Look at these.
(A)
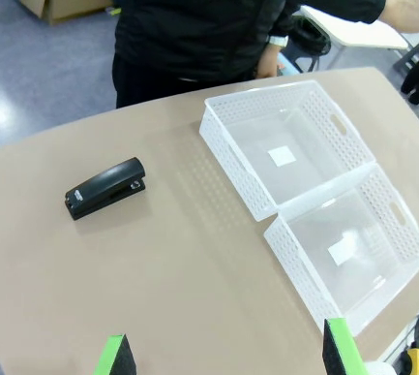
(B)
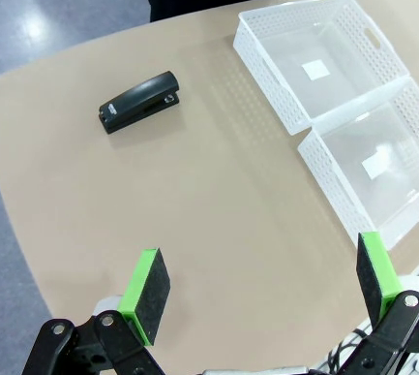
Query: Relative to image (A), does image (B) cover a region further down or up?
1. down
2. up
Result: 1
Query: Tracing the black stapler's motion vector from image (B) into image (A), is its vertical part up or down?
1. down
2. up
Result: 1
